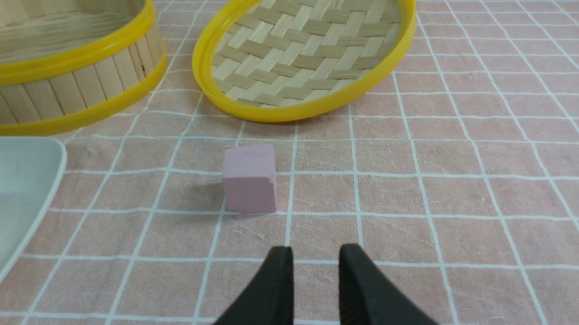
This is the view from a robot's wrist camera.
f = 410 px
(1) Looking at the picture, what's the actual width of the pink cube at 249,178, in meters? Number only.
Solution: 0.035
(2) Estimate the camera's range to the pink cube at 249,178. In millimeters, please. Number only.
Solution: 269
